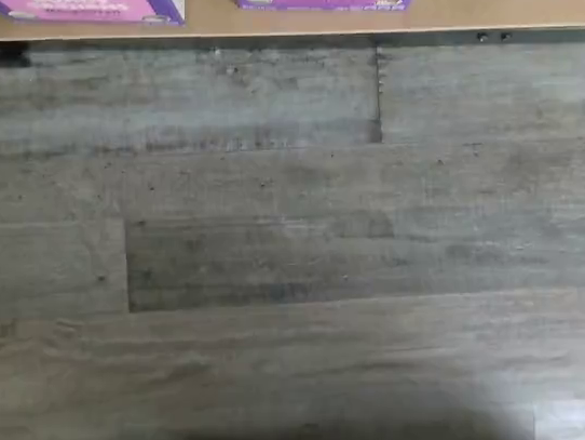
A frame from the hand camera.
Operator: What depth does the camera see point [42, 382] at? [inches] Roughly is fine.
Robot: about 24 in
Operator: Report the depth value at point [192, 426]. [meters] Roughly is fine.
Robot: about 0.60 m
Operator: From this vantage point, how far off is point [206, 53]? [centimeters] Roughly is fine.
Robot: about 61 cm
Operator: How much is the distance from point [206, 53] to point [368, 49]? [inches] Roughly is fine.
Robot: about 6 in
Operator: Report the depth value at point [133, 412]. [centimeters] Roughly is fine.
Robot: about 60 cm
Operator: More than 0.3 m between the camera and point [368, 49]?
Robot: yes
